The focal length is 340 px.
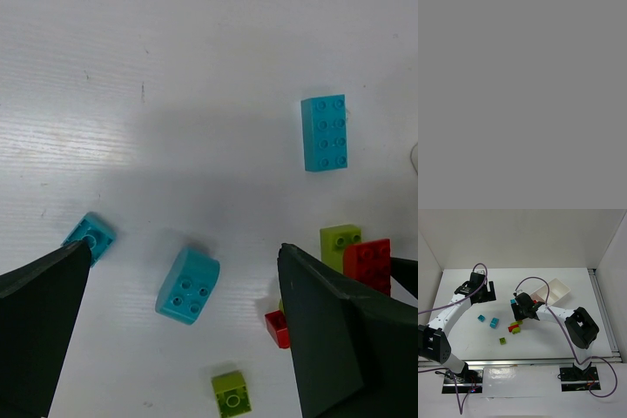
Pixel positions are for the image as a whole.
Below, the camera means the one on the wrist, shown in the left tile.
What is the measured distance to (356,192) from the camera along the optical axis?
1.098 ft

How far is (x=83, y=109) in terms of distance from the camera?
0.905ft

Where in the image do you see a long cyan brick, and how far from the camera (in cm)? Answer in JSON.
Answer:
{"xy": [323, 132], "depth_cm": 29.7}

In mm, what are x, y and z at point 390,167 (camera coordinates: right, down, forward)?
(175, -40, 337)

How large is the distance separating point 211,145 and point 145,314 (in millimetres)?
167

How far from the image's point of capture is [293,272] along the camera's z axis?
0.122m

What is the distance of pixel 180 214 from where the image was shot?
30.6 centimetres

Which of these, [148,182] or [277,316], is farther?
[277,316]

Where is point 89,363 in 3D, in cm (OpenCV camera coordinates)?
(-11.2, 14.6, 31.5)

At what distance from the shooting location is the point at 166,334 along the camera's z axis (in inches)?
12.75

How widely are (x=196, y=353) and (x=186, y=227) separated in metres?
0.129

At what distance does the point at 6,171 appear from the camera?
10.73 inches

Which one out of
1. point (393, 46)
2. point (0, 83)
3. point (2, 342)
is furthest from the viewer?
point (393, 46)

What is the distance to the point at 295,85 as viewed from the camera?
12.02 inches

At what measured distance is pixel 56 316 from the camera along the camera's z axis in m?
0.113

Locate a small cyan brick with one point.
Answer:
(89, 237)

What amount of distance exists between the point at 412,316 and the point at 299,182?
0.257 m

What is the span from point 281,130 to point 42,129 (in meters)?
0.204

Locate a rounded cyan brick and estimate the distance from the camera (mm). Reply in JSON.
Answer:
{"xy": [188, 285], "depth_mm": 278}

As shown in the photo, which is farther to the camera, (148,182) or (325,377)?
(148,182)
